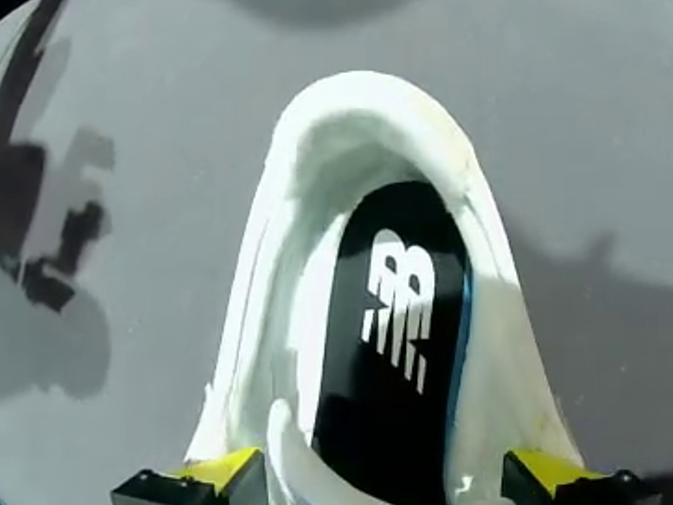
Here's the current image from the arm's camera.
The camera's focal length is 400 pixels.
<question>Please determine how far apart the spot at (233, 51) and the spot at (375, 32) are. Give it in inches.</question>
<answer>3.7 in.</answer>
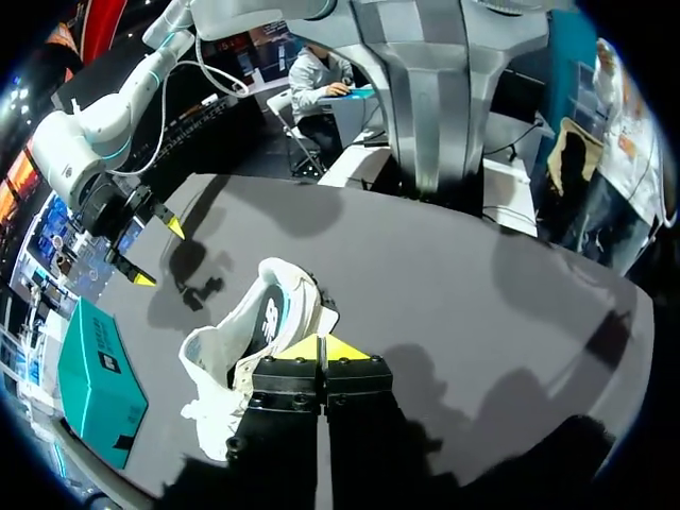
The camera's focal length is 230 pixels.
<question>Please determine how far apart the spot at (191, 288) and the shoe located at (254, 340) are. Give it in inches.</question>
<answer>9.6 in.</answer>
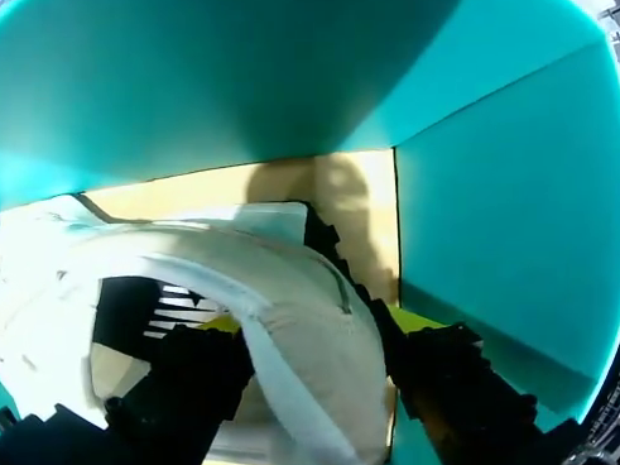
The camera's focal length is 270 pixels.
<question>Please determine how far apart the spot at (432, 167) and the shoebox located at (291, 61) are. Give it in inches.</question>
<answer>3.4 in.</answer>
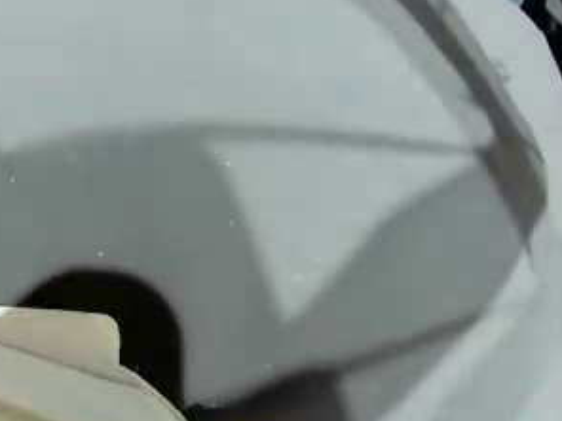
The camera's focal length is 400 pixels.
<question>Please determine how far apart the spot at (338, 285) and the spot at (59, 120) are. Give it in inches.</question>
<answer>5.9 in.</answer>
